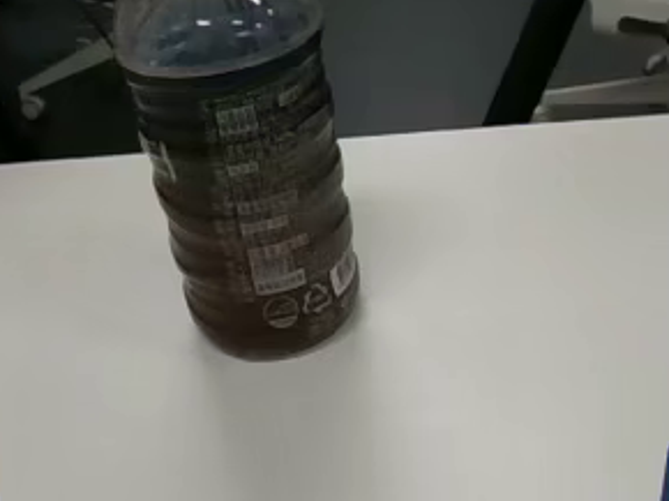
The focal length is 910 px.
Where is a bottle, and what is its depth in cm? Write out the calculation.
Location: (220, 58)
Endpoints: (140, 117), (322, 66)
Size in pixels = √((322 − 140)² + (117 − 66)²) = 189 px
Physical size ≈ 6.1 cm
Depth = focal length × physical size ÷ size in pixels = 910 × 6.1 ÷ 189 = 29.4 cm
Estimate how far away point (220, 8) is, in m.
0.271
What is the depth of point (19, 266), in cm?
41.7
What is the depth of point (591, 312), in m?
0.340
